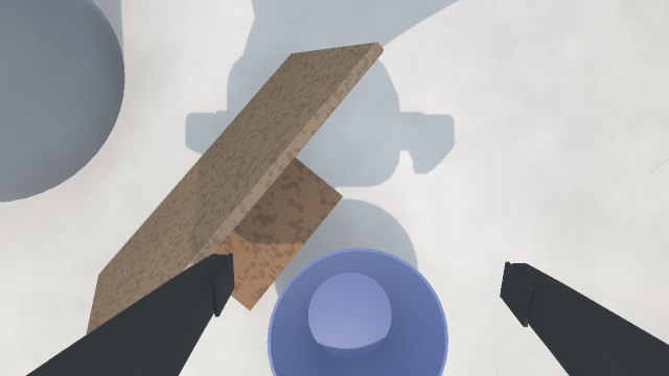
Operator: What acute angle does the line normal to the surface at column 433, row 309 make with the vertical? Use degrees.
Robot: 70
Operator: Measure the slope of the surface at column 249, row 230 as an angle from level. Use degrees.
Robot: 0
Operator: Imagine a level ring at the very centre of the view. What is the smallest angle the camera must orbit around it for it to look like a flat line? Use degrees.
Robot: 85
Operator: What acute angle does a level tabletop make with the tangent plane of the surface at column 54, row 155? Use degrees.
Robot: 88
